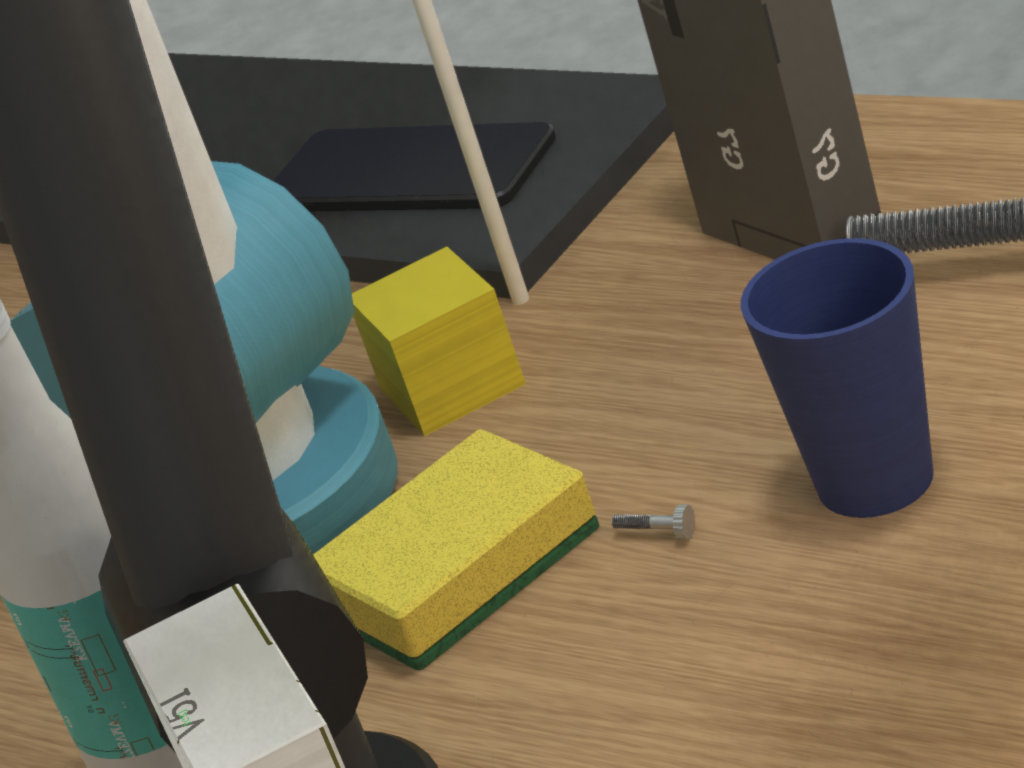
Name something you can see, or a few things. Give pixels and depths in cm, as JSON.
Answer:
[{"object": "cup", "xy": [847, 371], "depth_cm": 97.5}, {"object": "bolt", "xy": [674, 522], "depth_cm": 103.7}]

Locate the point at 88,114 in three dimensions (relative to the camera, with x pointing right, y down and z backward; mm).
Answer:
(-122, -78, -742)

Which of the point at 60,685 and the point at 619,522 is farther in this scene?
the point at 619,522

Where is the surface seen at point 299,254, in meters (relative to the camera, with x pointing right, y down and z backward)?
(-0.089, -0.054, -1.083)

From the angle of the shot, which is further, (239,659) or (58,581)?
(58,581)

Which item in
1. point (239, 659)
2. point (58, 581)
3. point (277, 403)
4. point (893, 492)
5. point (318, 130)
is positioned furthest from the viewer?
point (318, 130)

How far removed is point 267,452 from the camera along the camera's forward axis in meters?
1.096

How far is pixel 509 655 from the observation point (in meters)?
1.016

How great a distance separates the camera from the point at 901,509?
1023mm

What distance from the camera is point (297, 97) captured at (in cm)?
145.3

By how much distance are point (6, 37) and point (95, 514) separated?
0.239m

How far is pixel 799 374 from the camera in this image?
3.221 ft

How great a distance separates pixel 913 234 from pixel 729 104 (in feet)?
0.334

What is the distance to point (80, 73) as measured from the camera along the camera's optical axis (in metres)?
0.735

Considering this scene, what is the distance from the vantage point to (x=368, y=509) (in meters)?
1.107

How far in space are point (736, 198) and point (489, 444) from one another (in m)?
0.194

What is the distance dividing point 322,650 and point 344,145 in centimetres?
57.2

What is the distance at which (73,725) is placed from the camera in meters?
0.966
